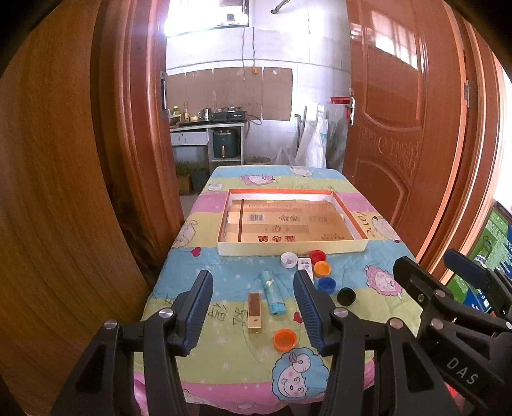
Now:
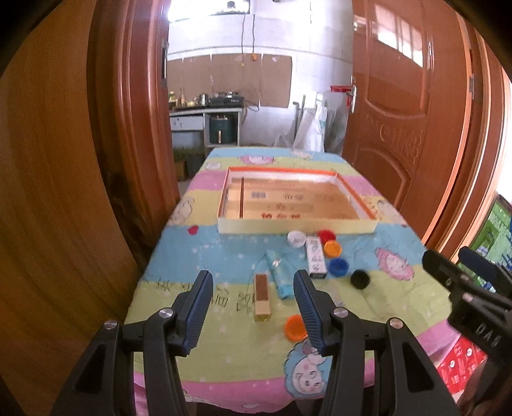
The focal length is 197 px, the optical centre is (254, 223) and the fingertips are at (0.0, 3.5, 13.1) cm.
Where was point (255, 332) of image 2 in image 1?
[248, 343]
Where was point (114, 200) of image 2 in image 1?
[124, 226]
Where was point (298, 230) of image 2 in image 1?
[291, 252]
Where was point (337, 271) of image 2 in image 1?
[325, 289]
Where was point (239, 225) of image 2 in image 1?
[238, 248]
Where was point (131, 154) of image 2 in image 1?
[137, 185]
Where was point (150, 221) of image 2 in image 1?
[157, 243]
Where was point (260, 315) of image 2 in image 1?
[252, 328]
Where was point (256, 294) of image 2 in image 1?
[249, 311]
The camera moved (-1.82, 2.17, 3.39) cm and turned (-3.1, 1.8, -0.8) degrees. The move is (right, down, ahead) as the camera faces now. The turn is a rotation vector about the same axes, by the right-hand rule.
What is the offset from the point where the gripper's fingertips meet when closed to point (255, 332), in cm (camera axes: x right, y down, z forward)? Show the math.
Same point in image 1: (248, 343)
Lens distortion: too large to triangulate
Depth by eye ≈ 19.6 cm
Right of the camera ≈ 0.1 cm
Down from the camera ≈ 12.2 cm
Offset = (right, down, depth) - fingertips = (0.1, 12.2, 19.6) - (0.0, 3.5, 13.1) = (0.1, 8.7, 6.5) cm
Would closing now pinch that exact spot? no
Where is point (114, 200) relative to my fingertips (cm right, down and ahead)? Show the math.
Same point in image 1: (124, 226)
Lens distortion: too large to triangulate
Depth by eye ≈ 22.2 cm
Right of the camera ≈ -19.6 cm
Down from the camera ≈ -3.3 cm
Offset = (right, down, depth) - fingertips = (-19.6, -3.3, 22.2) - (0.0, 3.5, 13.1) = (-19.6, -6.8, 9.1) cm
Would closing now pinch that exact spot? no
